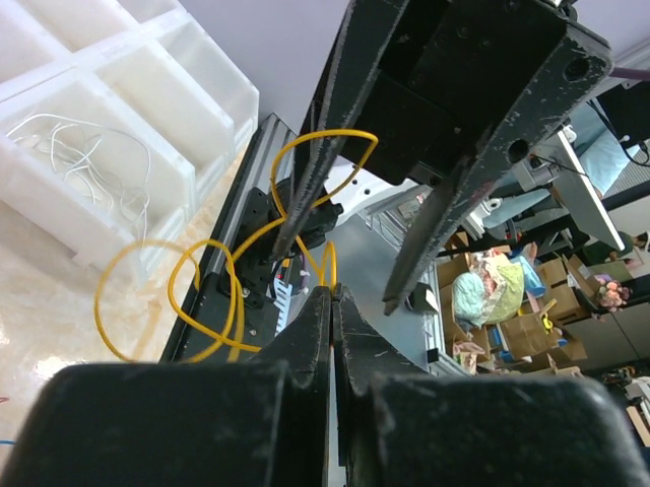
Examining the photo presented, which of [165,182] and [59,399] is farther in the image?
[165,182]

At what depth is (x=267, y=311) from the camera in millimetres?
534

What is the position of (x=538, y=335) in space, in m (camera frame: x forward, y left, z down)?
(2.691, -1.426, 0.623)

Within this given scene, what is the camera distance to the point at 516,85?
150mm

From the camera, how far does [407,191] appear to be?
0.826 metres

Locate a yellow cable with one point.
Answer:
[235, 304]

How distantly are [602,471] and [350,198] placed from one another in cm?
45.4

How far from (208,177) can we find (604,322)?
11.794 ft

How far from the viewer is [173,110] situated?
512 mm

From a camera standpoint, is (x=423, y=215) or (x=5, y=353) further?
(x=5, y=353)

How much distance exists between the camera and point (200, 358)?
1.364 ft

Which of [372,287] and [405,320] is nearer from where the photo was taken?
[372,287]

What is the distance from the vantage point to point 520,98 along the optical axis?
14.5cm

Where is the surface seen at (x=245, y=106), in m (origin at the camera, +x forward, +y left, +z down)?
(0.611, 0.131, -0.214)

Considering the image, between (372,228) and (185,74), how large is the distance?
1.641ft

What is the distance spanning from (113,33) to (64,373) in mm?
544

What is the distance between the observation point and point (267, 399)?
0.113ft

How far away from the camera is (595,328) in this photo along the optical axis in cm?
318.5
